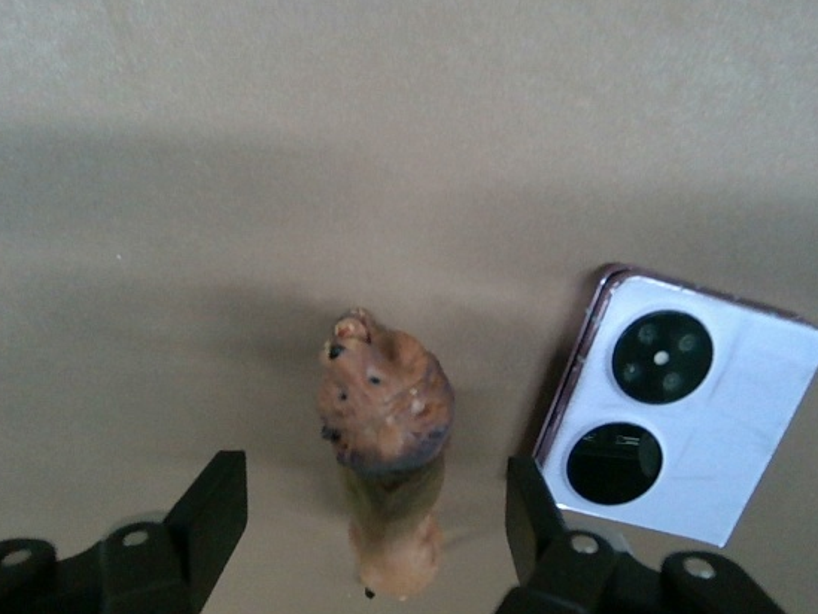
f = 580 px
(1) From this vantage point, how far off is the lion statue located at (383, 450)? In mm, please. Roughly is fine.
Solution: That's 134 mm.
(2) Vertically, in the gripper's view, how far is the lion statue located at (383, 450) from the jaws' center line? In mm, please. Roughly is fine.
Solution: Nudge it 26 mm up.
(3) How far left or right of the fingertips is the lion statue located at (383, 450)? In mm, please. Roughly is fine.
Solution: It's 4 mm right.
